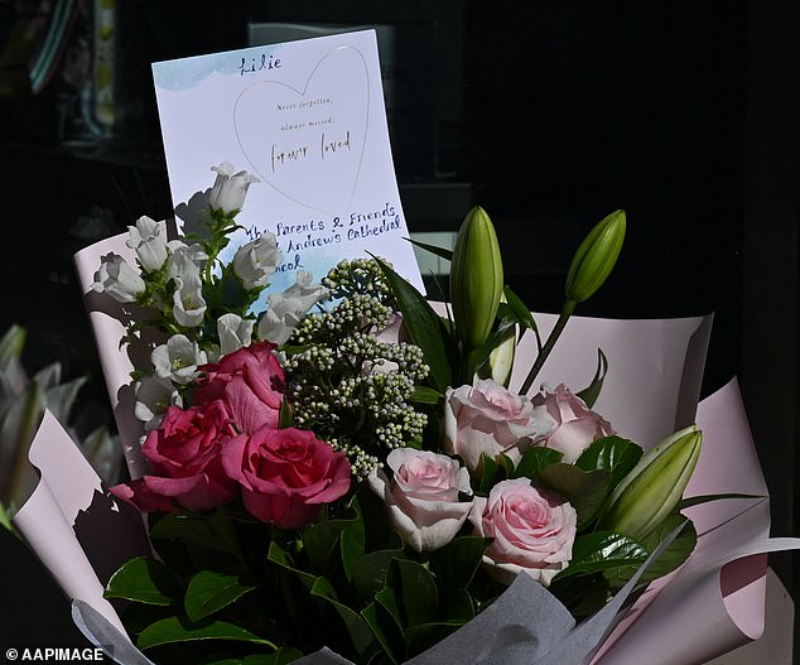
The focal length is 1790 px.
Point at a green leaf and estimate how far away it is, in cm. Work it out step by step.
Pixel: (194, 632)
Edges: (141, 632), (276, 646)
Apparent size = √((276 − 141)² + (646 − 632)²) = 136 px
True size ≈ 7.0 cm
Distance from the camera = focal length × true size / apparent size = 1790 × 7.0 / 136 = 92.1 cm
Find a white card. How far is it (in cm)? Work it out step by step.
Pixel: (292, 147)
Edges: (183, 58), (423, 288)
Apparent size = √((423 − 183)² + (288 − 58)²) = 332 px
True size ≈ 20.2 cm
Distance from the camera = focal length × true size / apparent size = 1790 × 20.2 / 332 = 108.9 cm
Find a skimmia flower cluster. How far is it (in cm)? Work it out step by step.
Pixel: (356, 371)
Edges: (343, 263), (369, 472)
Apparent size = √((369 − 343)² + (472 − 263)²) = 211 px
True size ≈ 11.1 cm
Distance from the camera = focal length × true size / apparent size = 1790 × 11.1 / 211 = 94.2 cm
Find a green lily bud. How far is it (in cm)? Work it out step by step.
Pixel: (476, 279)
Edges: (471, 350), (478, 206)
Apparent size = √((478 − 471)² + (350 − 206)²) = 144 px
True size ≈ 8.0 cm
Distance from the camera = focal length × true size / apparent size = 1790 × 8.0 / 144 = 99.4 cm
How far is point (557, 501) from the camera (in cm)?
94.2
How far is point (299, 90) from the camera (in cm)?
109.5
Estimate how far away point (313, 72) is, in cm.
109.7
